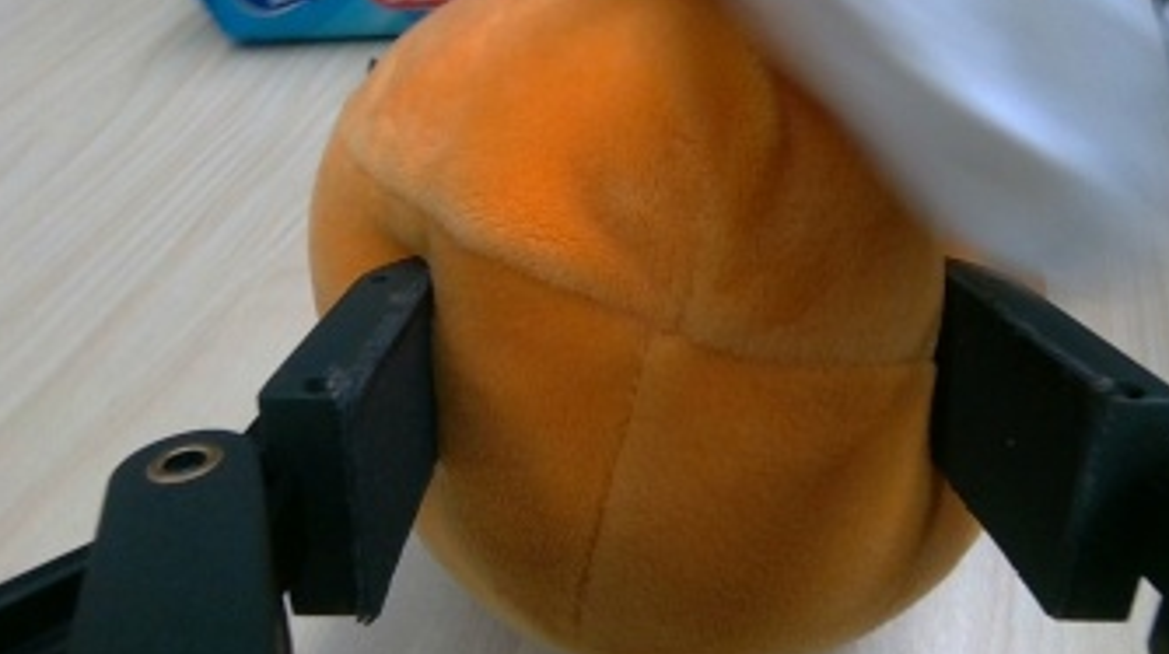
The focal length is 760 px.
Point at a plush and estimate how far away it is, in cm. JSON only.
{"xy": [642, 271], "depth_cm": 7.8}
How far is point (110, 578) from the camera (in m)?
0.051
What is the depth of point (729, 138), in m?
0.077
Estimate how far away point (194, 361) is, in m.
0.198
